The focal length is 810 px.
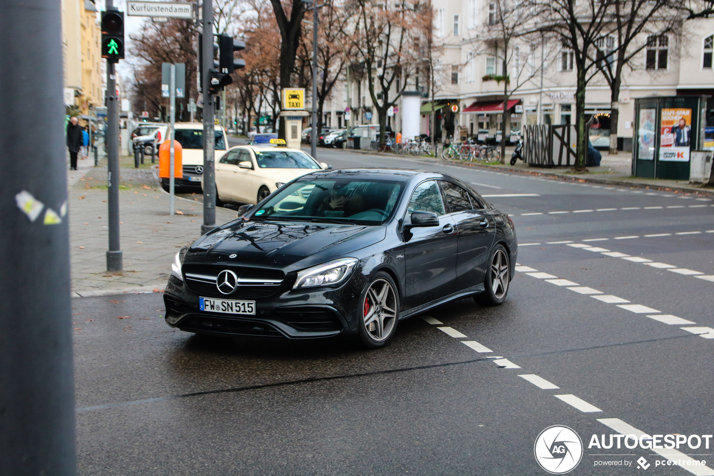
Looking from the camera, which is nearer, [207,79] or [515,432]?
[515,432]

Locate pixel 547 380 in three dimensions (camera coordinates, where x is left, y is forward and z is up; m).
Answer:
(-1.32, 5.59, -0.99)

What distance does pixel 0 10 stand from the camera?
225cm

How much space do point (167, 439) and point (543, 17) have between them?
113ft

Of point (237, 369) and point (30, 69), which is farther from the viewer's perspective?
point (237, 369)

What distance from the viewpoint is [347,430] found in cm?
454

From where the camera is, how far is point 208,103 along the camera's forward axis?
1262 centimetres

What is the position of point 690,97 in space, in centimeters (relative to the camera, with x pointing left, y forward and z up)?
(-1118, 2702, 470)

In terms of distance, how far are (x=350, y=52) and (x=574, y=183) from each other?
32740mm

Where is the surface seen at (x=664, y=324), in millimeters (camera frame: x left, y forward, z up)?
(-2846, 7449, -796)

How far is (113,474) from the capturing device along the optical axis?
393 cm

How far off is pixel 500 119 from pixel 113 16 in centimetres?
5641

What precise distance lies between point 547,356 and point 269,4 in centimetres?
5333

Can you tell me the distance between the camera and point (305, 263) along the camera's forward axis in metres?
5.95

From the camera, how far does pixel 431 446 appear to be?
14.1 feet

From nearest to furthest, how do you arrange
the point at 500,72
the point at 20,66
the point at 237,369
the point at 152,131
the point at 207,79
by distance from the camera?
the point at 20,66
the point at 237,369
the point at 207,79
the point at 152,131
the point at 500,72

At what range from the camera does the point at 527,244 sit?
518 inches

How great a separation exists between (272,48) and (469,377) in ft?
178

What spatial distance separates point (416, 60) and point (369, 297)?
5379 cm

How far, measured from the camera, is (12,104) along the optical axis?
229 centimetres

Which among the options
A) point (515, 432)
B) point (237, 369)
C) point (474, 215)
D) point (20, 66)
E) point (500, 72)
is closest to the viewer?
point (20, 66)

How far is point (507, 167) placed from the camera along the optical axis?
1417 inches

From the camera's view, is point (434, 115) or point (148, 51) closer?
point (148, 51)
